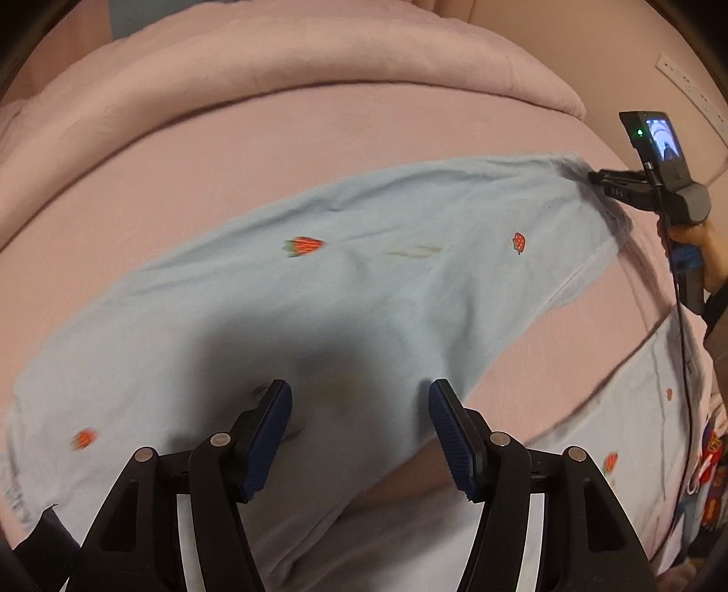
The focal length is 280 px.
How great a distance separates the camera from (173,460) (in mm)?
66

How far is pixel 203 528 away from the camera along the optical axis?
0.040m

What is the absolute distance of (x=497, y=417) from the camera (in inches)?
5.86
